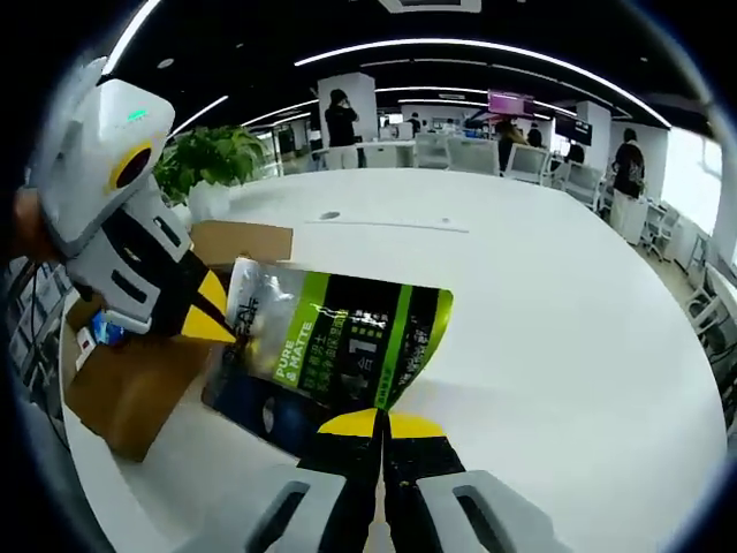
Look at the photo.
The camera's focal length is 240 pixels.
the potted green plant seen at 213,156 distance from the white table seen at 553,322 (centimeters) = 77.4
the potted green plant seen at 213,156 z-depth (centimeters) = 45.8
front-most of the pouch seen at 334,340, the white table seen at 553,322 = pouch
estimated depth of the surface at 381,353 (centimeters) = 13.1
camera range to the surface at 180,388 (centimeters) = 14.5
